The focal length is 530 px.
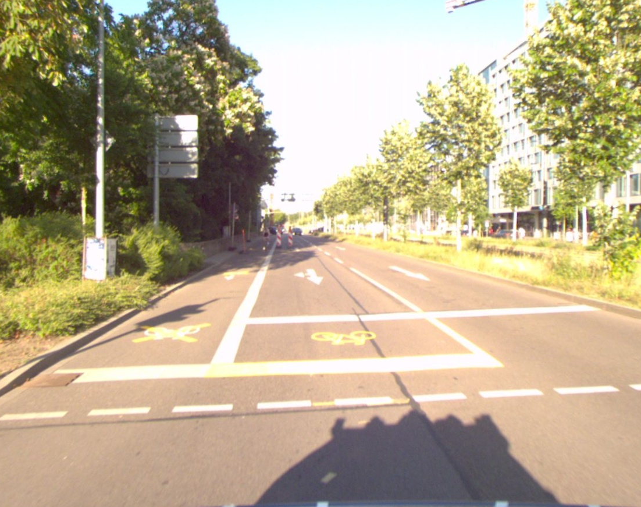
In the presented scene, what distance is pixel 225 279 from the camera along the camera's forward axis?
17.1 m

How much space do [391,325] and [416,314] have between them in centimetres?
111

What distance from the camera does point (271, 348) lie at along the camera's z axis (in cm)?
737

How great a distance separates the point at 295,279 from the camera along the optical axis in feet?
54.4

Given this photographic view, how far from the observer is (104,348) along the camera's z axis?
754 centimetres

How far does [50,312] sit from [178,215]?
17.0 meters

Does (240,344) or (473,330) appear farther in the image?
(473,330)

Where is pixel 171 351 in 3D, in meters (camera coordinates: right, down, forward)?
(-2.03, 1.33, 7.27)

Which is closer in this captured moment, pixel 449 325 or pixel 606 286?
pixel 449 325

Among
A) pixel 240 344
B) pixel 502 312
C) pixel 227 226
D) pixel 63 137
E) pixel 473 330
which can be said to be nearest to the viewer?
pixel 240 344

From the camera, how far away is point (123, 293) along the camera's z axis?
1058 cm

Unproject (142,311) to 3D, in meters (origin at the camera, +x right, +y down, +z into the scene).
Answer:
(-3.35, 1.08, 10.04)

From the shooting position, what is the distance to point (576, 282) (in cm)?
1203

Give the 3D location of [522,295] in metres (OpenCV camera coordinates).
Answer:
(4.49, 0.92, 11.82)

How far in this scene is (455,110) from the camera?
20.2m

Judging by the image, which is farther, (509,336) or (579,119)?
(579,119)

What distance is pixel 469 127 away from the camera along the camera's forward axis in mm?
19822

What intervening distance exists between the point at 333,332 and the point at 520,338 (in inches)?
111

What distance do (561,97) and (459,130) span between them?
9363mm

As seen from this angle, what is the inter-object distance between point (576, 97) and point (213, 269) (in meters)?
13.3

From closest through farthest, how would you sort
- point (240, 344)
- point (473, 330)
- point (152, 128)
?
point (240, 344)
point (473, 330)
point (152, 128)

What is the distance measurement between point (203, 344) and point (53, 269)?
17.1ft

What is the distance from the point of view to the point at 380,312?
10060mm
